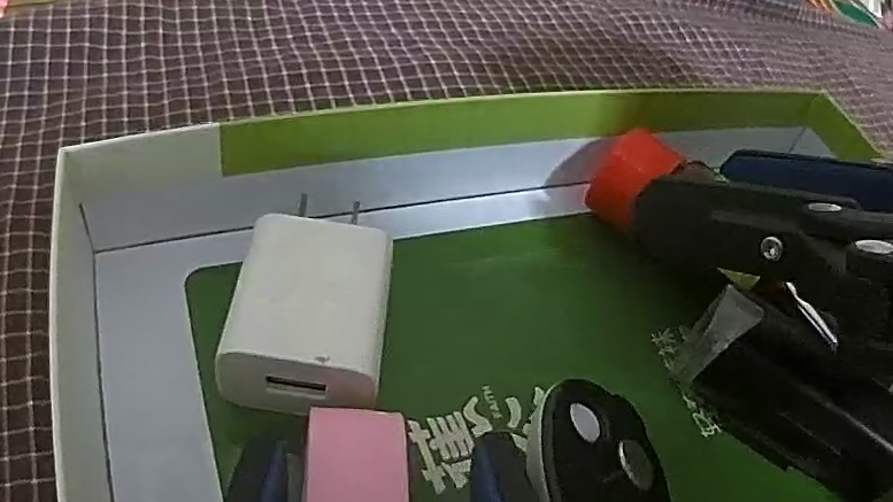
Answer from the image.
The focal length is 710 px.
Q1. Can I get the width of the white charger seen at x=307, y=317?
Options: 0.031 meters | 0.004 meters | 0.016 meters | 0.008 meters
A1. 0.031 meters

